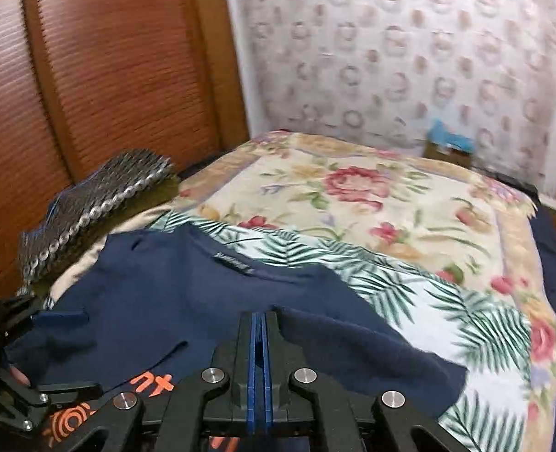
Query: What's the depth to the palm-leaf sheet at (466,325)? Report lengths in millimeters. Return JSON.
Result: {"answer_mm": 215}
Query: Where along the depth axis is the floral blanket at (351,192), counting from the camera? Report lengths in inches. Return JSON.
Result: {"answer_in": 37.7}
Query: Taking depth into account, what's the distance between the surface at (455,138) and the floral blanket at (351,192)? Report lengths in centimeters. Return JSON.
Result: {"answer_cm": 105.7}
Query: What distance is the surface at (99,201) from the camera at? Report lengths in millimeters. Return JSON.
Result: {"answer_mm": 348}
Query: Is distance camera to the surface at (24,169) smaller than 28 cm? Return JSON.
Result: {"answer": false}
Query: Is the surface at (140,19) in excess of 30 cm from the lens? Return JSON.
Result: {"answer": true}
